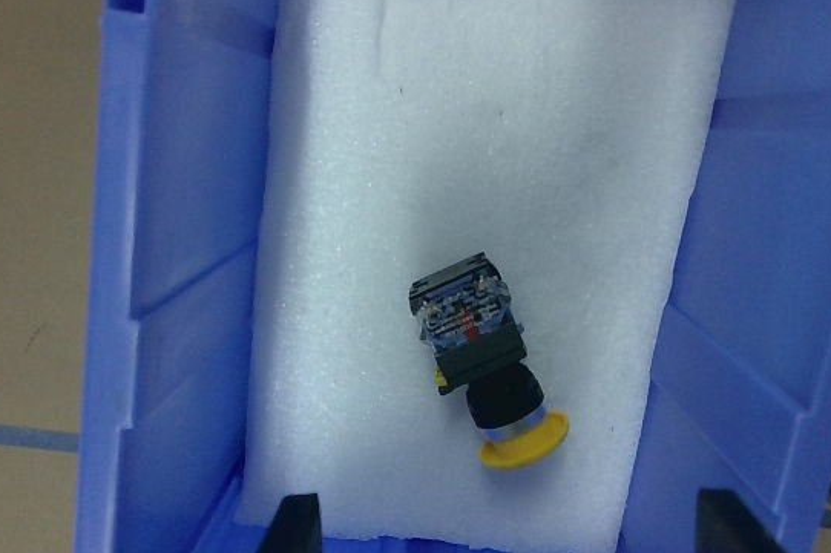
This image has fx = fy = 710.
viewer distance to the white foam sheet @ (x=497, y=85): 10.9 in
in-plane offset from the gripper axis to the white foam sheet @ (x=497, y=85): right: 0.2 in / up: 4.4 in
